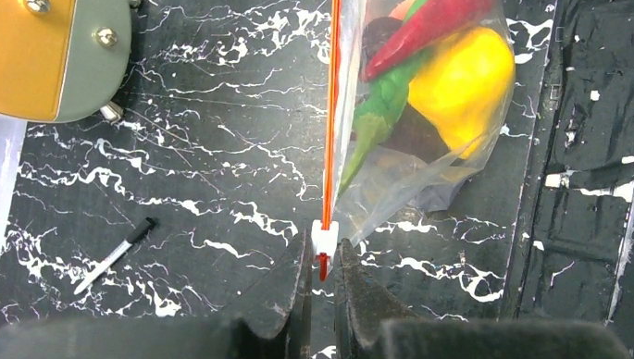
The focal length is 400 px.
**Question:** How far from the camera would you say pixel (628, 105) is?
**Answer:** about 0.302 m

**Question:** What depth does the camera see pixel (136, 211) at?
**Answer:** about 0.507 m

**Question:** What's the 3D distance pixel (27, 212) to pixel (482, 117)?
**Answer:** about 0.648 m

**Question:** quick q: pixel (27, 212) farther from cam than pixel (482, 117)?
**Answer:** yes

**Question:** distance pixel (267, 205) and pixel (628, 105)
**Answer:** about 0.331 m

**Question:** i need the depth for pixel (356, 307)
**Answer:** about 0.079 m

